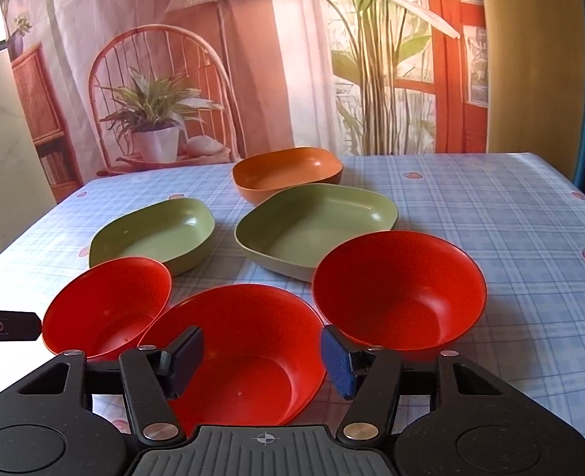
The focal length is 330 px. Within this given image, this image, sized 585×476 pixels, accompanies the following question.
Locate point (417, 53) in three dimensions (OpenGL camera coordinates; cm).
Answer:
(24.3, 34.9, -54.5)

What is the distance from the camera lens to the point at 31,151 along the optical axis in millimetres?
912

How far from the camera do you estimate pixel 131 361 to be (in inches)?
3.11

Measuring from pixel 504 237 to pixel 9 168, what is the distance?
4.713 ft

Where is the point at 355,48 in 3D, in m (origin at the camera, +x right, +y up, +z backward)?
(0.129, 0.364, -0.575)

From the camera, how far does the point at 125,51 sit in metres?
0.66

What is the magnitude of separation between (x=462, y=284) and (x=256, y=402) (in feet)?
0.55

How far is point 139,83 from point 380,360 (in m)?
0.84

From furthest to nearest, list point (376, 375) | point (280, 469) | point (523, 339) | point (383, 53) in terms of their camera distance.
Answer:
point (383, 53) > point (523, 339) > point (376, 375) > point (280, 469)

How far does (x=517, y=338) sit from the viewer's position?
0.726ft

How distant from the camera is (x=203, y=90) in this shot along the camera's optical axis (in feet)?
2.27

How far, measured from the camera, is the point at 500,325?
0.24m

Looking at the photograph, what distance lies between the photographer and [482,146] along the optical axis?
591mm

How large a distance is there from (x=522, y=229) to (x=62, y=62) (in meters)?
1.10

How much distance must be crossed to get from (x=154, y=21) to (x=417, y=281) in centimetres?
74.7

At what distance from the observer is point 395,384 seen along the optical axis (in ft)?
0.24

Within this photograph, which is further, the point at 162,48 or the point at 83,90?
the point at 83,90

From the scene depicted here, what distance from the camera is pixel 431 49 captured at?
0.53m

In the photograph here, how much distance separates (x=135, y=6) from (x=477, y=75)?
74.9 centimetres

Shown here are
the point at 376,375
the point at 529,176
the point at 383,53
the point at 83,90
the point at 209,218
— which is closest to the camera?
the point at 376,375

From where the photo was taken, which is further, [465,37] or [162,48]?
[162,48]

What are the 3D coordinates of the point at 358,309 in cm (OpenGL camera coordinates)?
(5.3, -5.5, -26.1)
